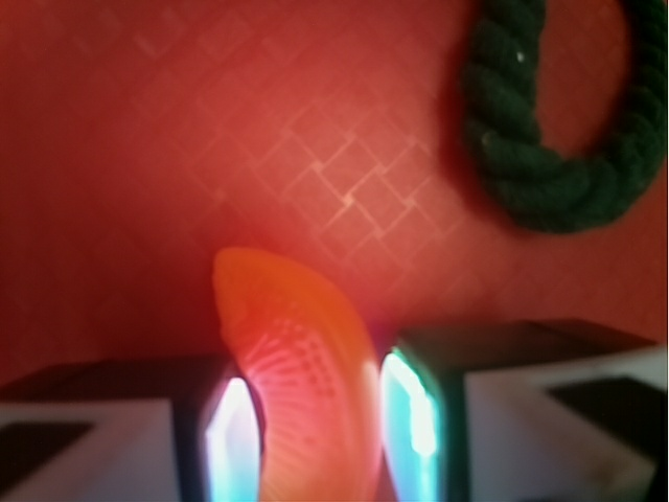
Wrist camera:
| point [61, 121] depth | 5 cm |
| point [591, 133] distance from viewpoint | 7 cm |
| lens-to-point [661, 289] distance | 8 cm |
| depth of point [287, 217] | 6 cm |
